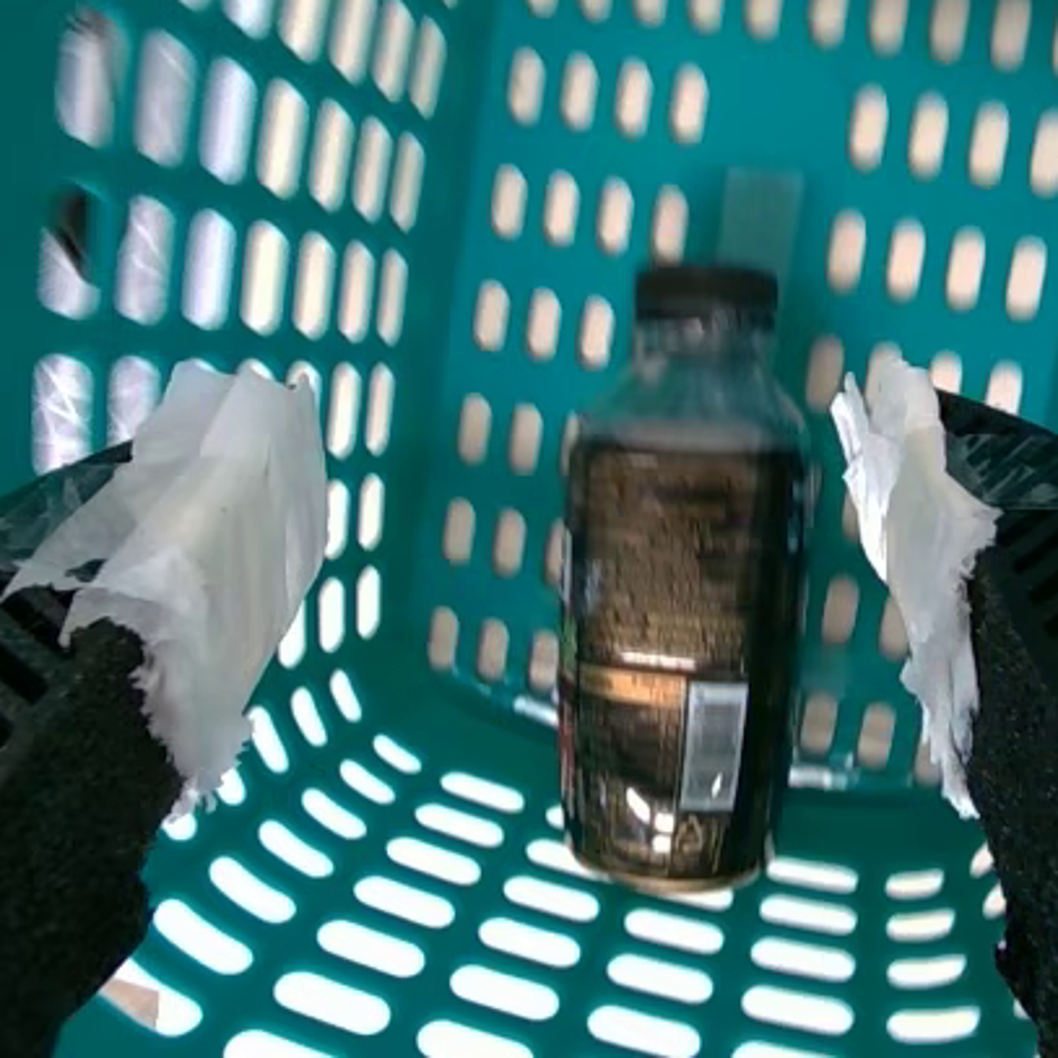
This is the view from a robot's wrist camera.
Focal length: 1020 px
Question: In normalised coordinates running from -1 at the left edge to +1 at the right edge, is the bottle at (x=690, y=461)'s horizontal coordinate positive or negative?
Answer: positive

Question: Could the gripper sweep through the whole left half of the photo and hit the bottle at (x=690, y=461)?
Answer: no

